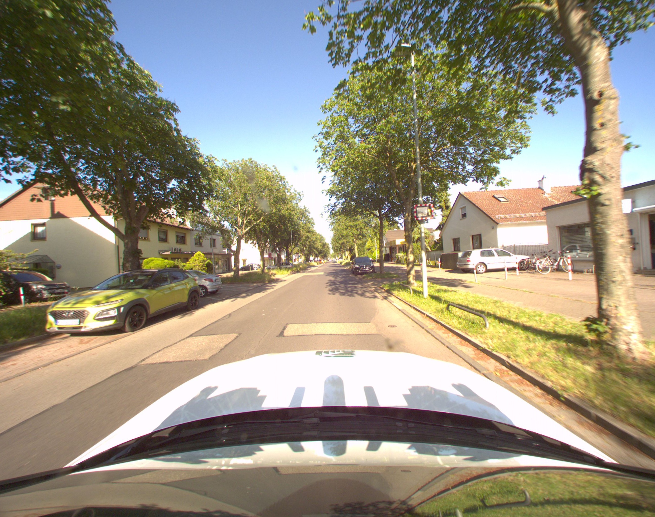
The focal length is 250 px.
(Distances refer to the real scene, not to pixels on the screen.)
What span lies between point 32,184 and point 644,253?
72.5 ft

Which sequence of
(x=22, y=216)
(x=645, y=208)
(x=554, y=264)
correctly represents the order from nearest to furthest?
(x=645, y=208), (x=554, y=264), (x=22, y=216)

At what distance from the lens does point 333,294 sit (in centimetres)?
1039

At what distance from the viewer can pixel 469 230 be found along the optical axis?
2097 centimetres

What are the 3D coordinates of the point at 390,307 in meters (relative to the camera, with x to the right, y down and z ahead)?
(1.81, 1.53, 7.59)

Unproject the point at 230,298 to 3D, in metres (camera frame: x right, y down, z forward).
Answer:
(-4.54, 1.85, 10.97)

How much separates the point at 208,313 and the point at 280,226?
21915 mm

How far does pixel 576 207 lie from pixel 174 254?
33.3m

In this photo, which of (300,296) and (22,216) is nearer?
(300,296)

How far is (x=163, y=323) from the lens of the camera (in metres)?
6.97

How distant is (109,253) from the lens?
19419 mm

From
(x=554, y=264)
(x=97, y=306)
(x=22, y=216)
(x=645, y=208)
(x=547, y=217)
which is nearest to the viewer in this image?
(x=97, y=306)

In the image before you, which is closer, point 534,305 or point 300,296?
point 534,305

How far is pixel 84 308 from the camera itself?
567cm

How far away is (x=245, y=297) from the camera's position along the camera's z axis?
11.2 meters

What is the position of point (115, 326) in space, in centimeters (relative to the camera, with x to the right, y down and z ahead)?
(-529, 167, 598)

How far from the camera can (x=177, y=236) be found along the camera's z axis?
29023 millimetres

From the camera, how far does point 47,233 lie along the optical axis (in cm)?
1915

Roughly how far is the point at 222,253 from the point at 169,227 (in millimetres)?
10695

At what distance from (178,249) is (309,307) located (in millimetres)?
25473

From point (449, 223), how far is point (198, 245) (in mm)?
30916

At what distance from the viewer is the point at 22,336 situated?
18.8ft

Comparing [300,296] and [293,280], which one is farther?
[293,280]
